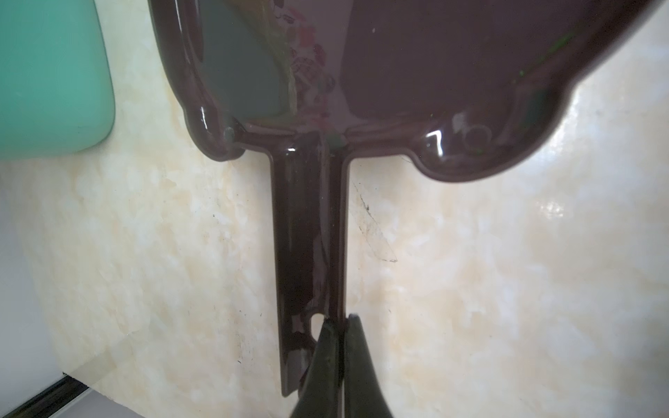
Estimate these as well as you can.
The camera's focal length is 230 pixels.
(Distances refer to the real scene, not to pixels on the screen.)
Now find how far the spot at (573, 335) is from the spot at (503, 182). around 0.087 m
Quick sanity check: the spot at (503, 182) more than 0.2 m out from the camera? no
How far into the scene is the spot at (98, 119), counting from the camera? around 0.206 m
Would you say the spot at (573, 335) is behind the spot at (312, 367), depth-wise, from the camera's view? yes
Which one is more distant from the lens: the spot at (344, 335) or the spot at (471, 287)? the spot at (471, 287)
what's the real distance the spot at (344, 335) to the spot at (312, 367) around 0.019 m
